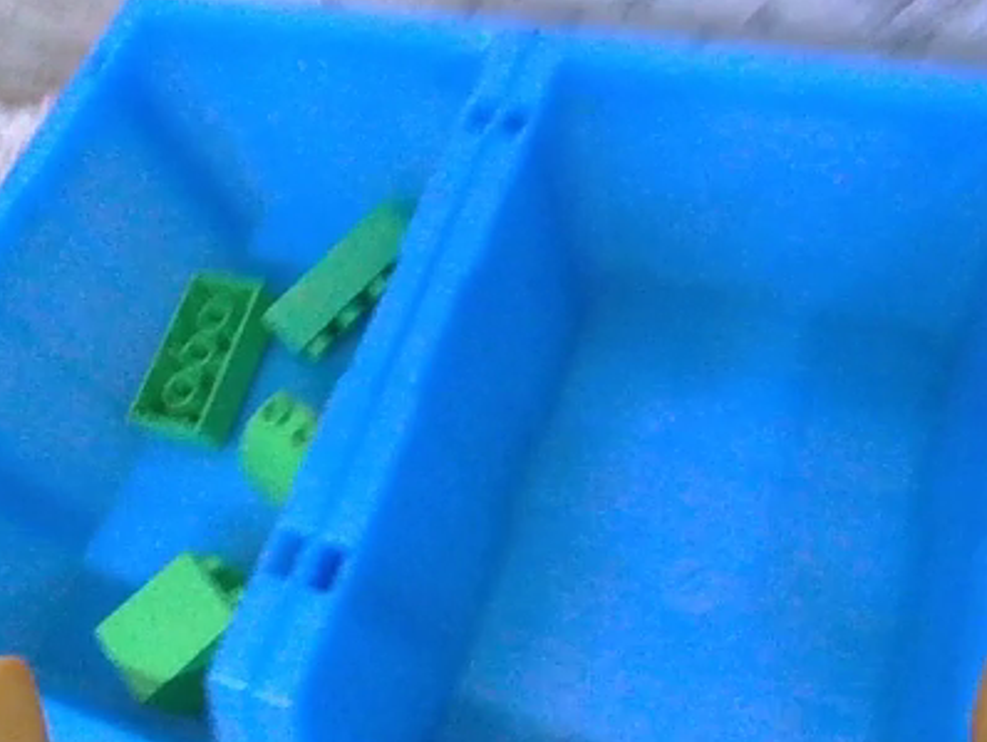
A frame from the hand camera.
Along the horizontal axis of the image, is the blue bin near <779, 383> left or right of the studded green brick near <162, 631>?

Right.

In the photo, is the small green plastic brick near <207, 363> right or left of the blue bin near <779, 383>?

Left.

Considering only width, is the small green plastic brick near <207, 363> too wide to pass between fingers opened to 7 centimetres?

No.

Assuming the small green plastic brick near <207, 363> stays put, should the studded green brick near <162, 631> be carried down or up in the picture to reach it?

Up.

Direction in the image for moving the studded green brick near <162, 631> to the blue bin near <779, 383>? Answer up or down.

Up.

